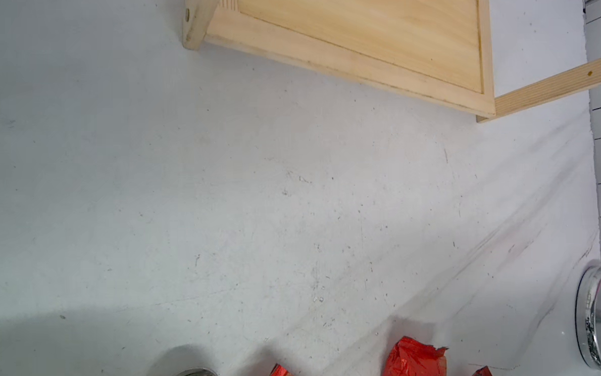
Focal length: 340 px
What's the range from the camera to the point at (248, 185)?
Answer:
23.7 cm
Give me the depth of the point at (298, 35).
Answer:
24.2 cm
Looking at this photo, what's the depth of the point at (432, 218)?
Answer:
31.6 cm
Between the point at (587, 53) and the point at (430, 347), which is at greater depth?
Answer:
The point at (587, 53)
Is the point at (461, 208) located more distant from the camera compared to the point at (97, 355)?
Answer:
Yep
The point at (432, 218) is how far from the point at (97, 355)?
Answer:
27.0 cm
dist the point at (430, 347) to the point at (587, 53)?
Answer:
62.6 cm
